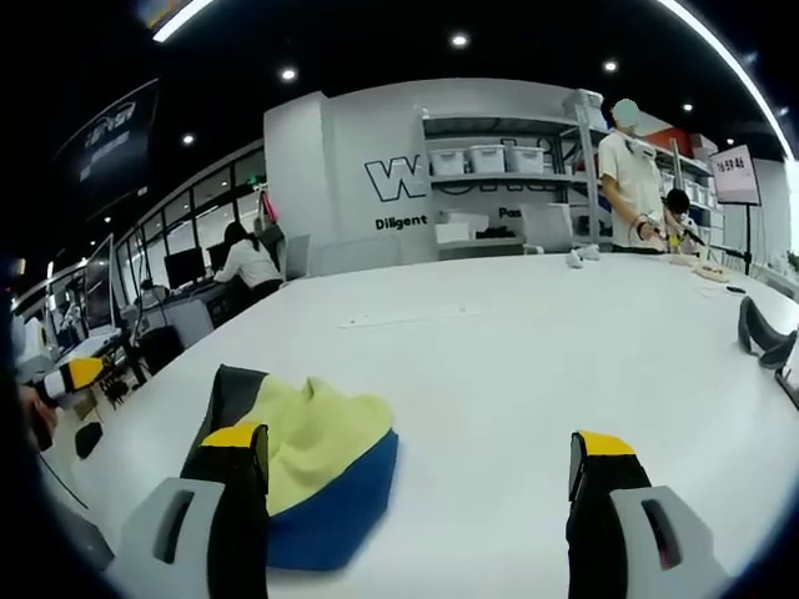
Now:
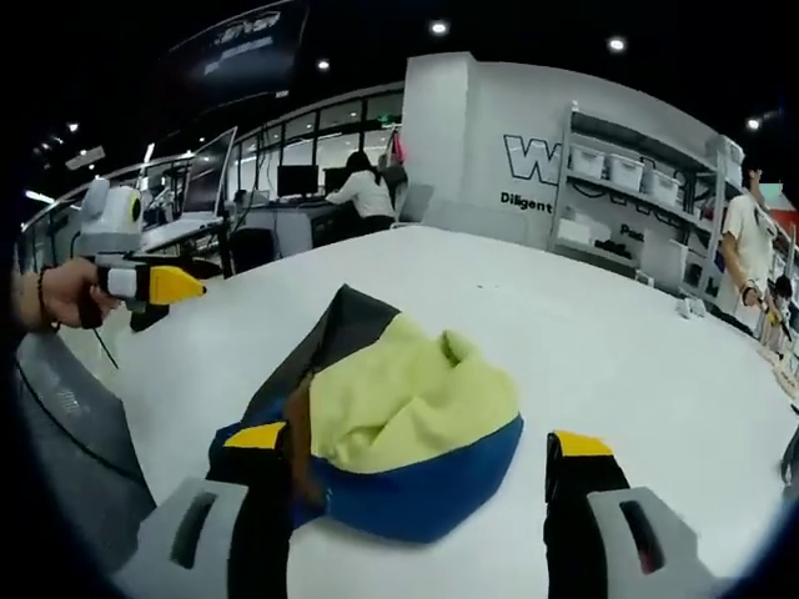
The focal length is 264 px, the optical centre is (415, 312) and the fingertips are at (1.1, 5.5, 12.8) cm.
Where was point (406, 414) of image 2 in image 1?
[278, 463]
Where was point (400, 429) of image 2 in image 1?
[278, 477]
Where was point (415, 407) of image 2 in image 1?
[283, 454]
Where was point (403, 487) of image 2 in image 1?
[296, 525]
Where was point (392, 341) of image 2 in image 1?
[264, 402]
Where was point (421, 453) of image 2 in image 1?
[300, 494]
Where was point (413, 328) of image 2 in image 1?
[280, 385]
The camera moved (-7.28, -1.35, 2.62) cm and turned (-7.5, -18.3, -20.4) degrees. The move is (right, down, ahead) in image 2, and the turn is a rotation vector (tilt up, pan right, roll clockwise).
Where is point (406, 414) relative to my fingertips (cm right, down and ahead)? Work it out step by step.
Same point in image 1: (278, 463)
Lens distortion: too large to triangulate
Depth: about 17.7 cm
Right of the camera: about -0.6 cm
Down from the camera: about 7.2 cm
Offset = (right, down, depth) - fingertips = (-0.6, 7.2, 17.7) - (1.1, 5.5, 12.8) = (-1.7, 1.7, 4.9) cm
Would closing now pinch that exact spot? no
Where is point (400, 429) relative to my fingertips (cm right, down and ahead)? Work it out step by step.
Same point in image 1: (278, 477)
Lens distortion: too large to triangulate
Depth: about 16.8 cm
Right of the camera: about -1.0 cm
Down from the camera: about 8.0 cm
Offset = (right, down, depth) - fingertips = (-1.0, 8.0, 16.8) - (1.1, 5.5, 12.8) = (-2.1, 2.5, 4.0) cm
Would closing now pinch that exact spot? no
